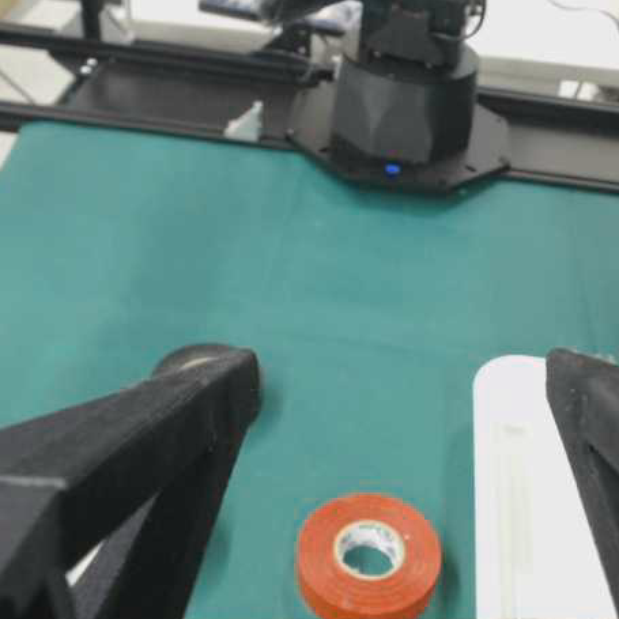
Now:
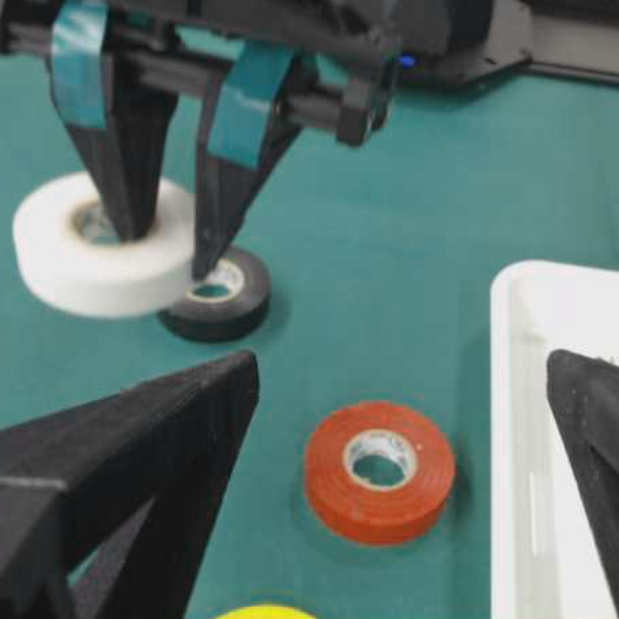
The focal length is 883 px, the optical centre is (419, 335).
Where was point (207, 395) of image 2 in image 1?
on the gripper
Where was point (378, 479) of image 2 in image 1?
[368, 569]
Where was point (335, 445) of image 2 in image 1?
[326, 533]
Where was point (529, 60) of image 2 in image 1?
[507, 167]
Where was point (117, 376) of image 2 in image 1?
hidden
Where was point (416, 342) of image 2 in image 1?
[404, 435]
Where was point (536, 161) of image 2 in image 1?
[516, 261]
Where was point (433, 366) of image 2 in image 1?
[419, 458]
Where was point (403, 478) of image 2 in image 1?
[391, 567]
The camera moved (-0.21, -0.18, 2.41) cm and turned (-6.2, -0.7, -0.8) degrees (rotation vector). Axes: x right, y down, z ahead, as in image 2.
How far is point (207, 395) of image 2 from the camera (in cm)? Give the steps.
Match in image 1: it moves with the camera, so can't triangulate
Depth: about 12.5 cm
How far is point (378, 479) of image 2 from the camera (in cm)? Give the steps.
Match in image 1: (368, 569)
Lens distortion: small
Without the rotation = (368, 569) rotated by (6.2, 0.7, 0.8) degrees = (377, 468)
Disparity in y = 468 - 479 = -11 px
Pixels from centre = 468 - 335 = 133 px
Depth = (focal length * move down - pixels from centre * move ahead) / disparity = (883 * (-0.18) - 133 * 2.41) / (-11) = (-158.94 - 320.53) / (-11) = -479.47 / (-11) = 43.6 cm
